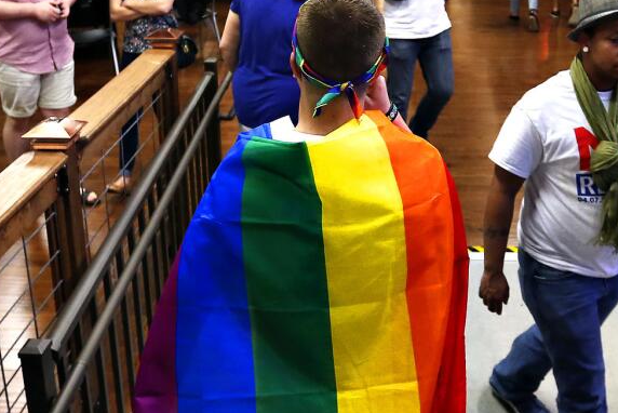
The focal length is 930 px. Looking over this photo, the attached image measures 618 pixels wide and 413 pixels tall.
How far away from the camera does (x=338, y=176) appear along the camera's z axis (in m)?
1.63

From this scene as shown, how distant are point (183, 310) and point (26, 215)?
78 centimetres

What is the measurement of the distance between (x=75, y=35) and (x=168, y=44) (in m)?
3.77

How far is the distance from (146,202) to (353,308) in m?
1.24

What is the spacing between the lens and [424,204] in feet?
5.52

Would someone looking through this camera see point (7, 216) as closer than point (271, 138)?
No

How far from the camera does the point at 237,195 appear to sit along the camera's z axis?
166 centimetres

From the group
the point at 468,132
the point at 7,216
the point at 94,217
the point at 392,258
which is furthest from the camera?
the point at 468,132

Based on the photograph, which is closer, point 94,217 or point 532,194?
point 532,194

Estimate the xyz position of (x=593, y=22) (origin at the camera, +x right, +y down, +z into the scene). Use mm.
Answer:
(690, -447, 2193)

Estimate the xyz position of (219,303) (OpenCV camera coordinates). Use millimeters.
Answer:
(-158, 172, 1682)

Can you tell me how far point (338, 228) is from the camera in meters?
1.63

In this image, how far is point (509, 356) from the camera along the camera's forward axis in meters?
2.92

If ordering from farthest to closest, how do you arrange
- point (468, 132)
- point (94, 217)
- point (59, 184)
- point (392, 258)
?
1. point (468, 132)
2. point (94, 217)
3. point (59, 184)
4. point (392, 258)

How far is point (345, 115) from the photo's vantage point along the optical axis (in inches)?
70.1

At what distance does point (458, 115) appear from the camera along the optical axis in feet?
20.7

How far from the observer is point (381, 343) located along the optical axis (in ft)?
5.52

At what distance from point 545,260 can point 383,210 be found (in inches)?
32.9

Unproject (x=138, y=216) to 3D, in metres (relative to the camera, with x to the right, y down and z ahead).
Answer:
(-0.46, 0.03, 2.54)

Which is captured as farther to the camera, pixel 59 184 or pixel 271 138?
pixel 59 184

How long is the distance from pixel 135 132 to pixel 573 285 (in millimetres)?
3265

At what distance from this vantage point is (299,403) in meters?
1.68

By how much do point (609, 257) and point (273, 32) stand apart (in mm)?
1542
